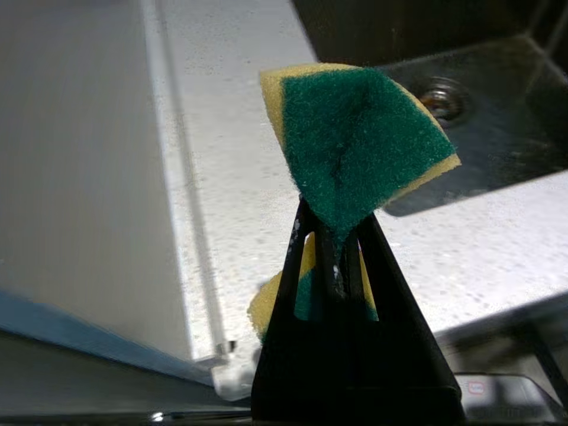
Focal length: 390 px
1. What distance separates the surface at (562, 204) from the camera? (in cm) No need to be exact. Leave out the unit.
32
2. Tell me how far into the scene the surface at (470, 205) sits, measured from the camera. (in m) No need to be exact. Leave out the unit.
0.32
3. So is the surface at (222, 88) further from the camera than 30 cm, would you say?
Yes
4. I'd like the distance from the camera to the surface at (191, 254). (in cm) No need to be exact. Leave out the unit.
31
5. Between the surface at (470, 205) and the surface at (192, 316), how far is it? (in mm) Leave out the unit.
244
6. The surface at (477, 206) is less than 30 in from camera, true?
Yes
